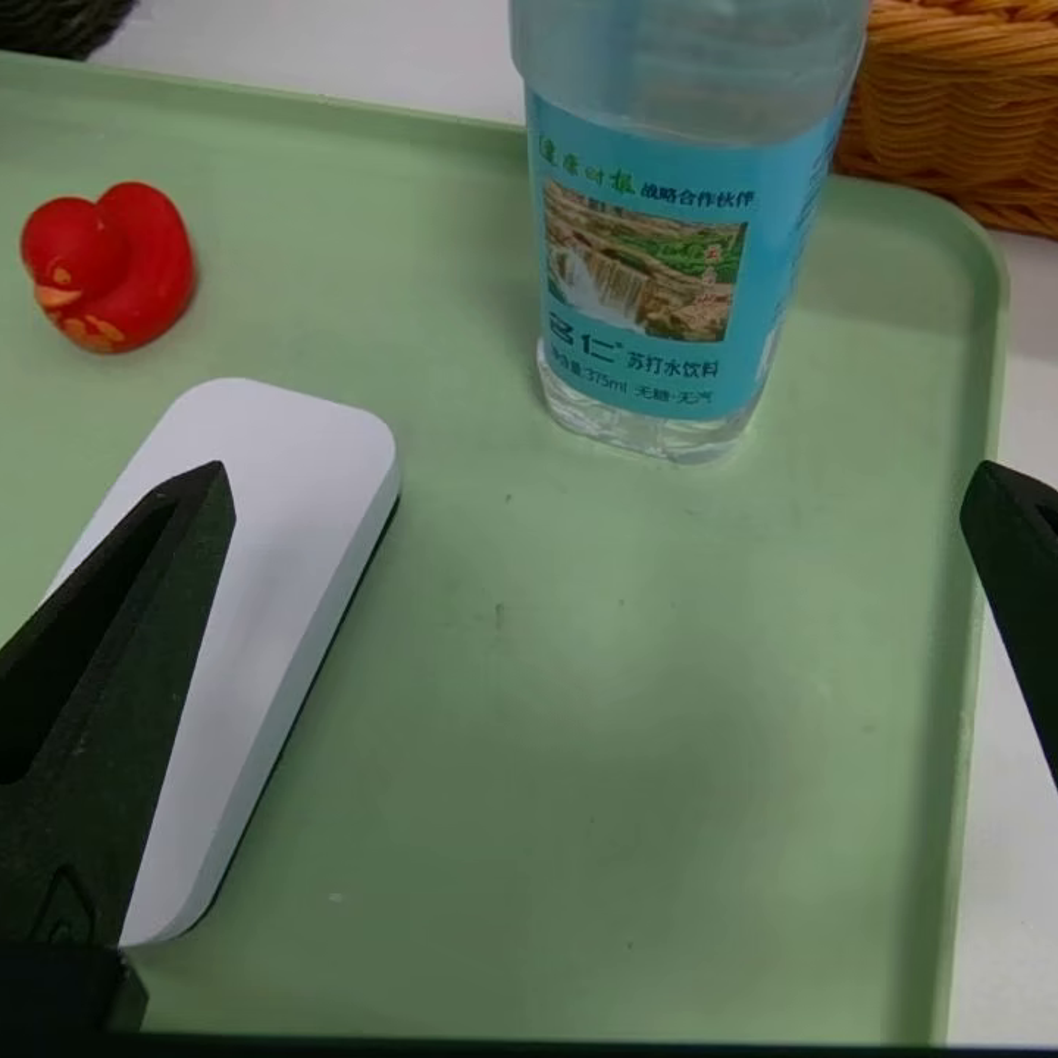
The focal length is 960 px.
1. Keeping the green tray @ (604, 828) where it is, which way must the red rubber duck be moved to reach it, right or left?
Right
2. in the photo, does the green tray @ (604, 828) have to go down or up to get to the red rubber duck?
Up
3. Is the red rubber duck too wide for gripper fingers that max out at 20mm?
Yes
